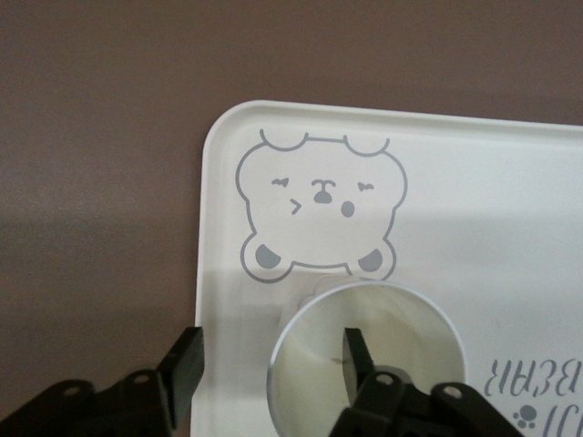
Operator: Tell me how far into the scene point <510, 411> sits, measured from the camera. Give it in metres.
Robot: Point <510, 411> sits about 0.223 metres away.
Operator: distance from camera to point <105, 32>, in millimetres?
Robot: Its depth is about 204 millimetres.
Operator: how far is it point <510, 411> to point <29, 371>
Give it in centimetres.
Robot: Close to 29.3 centimetres.
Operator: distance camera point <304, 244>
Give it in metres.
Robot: It's 0.211 metres away.
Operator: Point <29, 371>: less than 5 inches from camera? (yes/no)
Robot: No
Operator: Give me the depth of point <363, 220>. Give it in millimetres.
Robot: About 215 millimetres.
